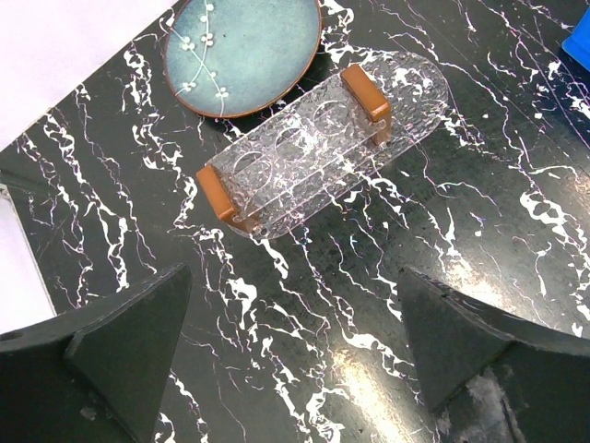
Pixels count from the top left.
Does the plate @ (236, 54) lie on the left-hand or right-hand side of the gripper?
left

Is the blue bin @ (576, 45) on the gripper's right or left side?
right

how far ahead of the gripper tips is the plate along its axis
38.7 centimetres

